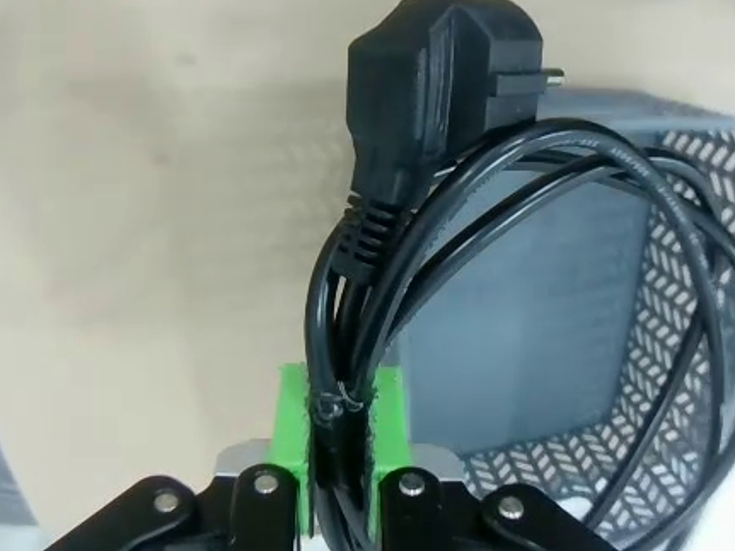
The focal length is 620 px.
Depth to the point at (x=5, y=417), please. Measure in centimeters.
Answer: 39.7
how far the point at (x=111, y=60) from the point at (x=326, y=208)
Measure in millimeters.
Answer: 154
